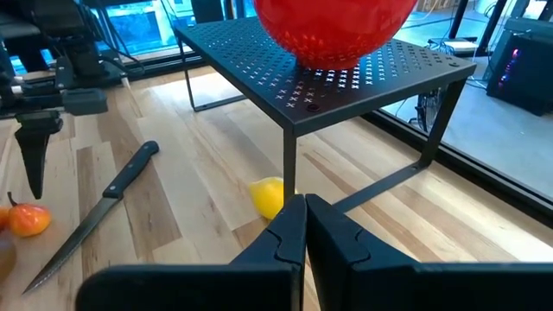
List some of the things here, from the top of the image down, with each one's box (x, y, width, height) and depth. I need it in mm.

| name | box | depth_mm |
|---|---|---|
| black metal rack | [175, 17, 301, 194] | 214 |
| black computer tower | [487, 35, 66, 81] | 2136 |
| black handled knife | [23, 141, 136, 153] | 315 |
| yellow lemon | [249, 177, 35, 42] | 284 |
| orange pepper | [8, 192, 43, 46] | 271 |

